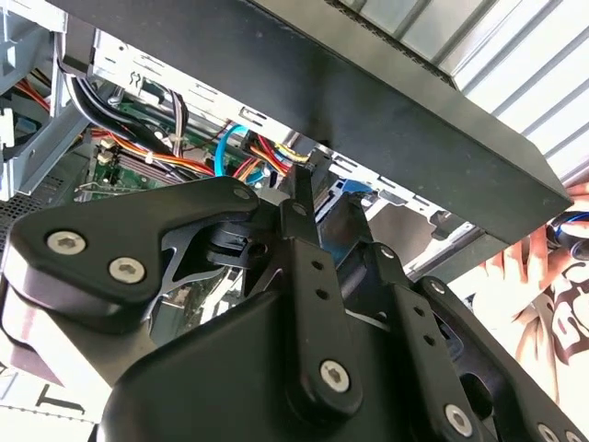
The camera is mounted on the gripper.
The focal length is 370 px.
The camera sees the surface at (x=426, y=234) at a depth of 22 cm.
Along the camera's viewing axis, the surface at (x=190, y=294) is 51 cm out.
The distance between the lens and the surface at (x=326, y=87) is 14 cm.
